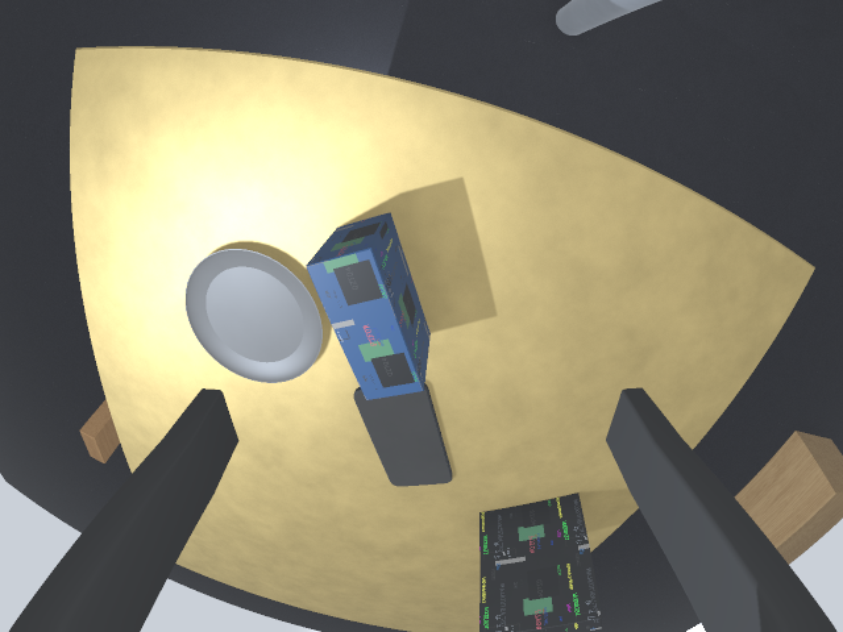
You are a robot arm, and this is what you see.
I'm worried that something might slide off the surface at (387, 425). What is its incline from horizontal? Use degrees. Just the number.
0

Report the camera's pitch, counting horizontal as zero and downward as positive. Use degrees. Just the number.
60

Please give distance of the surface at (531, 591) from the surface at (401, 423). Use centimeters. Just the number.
24.9

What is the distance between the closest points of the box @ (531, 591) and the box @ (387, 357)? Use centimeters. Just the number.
28.9

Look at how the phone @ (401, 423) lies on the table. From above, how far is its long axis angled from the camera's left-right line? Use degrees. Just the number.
77

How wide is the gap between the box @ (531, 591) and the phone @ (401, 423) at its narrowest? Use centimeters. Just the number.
8.6

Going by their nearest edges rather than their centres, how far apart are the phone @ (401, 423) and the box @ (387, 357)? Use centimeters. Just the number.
4.7

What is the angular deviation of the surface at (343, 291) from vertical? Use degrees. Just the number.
90

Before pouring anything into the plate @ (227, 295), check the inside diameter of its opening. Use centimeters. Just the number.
14.6

